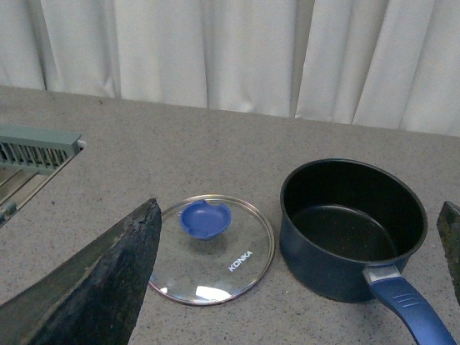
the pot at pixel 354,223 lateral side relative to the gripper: Right
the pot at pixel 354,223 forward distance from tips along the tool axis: 27.5 centimeters
